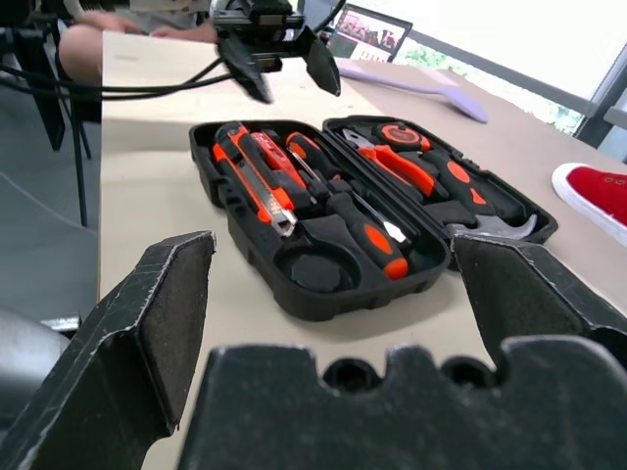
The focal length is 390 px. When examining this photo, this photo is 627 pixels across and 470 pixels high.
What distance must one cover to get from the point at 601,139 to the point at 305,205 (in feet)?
2.519

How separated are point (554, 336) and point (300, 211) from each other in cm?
26.2

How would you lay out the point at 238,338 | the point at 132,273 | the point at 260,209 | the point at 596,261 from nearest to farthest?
the point at 132,273 < the point at 238,338 < the point at 260,209 < the point at 596,261

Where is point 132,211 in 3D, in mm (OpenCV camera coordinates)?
(-140, -18, 307)

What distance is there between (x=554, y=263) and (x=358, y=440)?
52 millimetres

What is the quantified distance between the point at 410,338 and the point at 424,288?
0.041 metres

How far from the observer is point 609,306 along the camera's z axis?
6.1cm

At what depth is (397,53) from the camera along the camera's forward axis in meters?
1.051

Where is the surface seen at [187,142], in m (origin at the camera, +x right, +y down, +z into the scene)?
(-0.130, -0.098, 0.413)

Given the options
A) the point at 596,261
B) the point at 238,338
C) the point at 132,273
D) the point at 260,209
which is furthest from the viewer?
the point at 596,261

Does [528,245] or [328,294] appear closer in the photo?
[528,245]

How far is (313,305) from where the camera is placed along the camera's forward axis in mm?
243

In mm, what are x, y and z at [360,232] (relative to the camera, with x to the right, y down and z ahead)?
(39, -1, 295)

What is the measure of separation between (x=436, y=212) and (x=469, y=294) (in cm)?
26.0

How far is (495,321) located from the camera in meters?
0.081

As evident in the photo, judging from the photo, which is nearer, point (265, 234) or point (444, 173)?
point (265, 234)

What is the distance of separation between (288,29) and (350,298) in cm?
25.1

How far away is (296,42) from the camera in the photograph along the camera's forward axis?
1.174 ft

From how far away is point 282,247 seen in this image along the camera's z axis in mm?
276

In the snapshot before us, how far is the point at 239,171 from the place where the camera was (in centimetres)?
33.1

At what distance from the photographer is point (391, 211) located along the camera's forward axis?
0.334 meters

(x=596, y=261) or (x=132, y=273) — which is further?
(x=596, y=261)

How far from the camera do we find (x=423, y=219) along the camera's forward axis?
324 mm
